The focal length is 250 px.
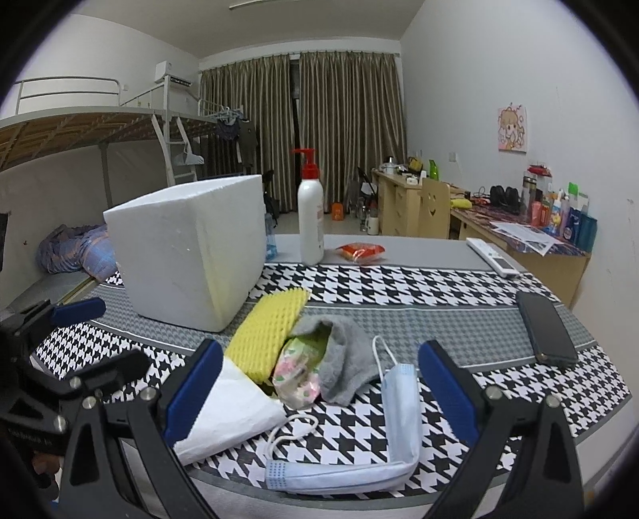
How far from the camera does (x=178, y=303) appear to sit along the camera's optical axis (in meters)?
0.256

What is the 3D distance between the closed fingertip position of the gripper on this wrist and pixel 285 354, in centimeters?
8.2

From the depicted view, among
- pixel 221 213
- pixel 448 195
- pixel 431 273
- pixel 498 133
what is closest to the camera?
pixel 221 213

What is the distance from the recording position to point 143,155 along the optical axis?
222.9 centimetres

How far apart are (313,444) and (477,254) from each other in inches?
20.16

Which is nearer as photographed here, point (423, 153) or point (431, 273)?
point (431, 273)

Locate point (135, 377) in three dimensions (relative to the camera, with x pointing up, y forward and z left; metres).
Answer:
(-0.057, 0.095, 0.100)

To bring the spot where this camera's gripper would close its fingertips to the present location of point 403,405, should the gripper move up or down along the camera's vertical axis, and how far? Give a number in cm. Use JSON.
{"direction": "down", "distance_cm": 5.3}

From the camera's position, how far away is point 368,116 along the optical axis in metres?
3.149

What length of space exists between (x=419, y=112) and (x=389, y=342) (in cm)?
332.0

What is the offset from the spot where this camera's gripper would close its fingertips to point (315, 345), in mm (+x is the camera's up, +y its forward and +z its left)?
(-28, 80, 5)

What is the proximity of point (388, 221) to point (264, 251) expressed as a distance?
2.458 m

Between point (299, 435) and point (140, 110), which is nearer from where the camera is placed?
point (299, 435)

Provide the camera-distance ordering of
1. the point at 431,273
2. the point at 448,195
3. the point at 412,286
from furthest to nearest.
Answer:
the point at 448,195 > the point at 431,273 > the point at 412,286

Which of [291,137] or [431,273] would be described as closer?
[431,273]

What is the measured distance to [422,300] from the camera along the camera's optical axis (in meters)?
0.324

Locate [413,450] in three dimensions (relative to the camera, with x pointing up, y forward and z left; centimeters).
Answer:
(-10.1, 10.4, -5.3)

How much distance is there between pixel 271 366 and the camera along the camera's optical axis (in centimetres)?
18.6

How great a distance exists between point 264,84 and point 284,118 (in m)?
0.718

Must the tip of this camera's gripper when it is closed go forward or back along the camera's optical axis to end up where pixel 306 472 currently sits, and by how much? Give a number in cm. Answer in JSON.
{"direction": "back", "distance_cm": 2.5}

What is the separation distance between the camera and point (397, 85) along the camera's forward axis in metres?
2.852

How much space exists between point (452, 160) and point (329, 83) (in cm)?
240.4

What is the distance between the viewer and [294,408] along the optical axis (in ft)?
0.602

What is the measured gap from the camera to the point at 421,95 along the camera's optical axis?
2.290 metres

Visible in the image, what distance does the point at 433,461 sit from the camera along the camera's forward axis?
0.128 metres

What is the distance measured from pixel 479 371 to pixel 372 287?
20.1 cm

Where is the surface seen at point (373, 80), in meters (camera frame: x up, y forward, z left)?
(2.963, 2.850, -0.821)
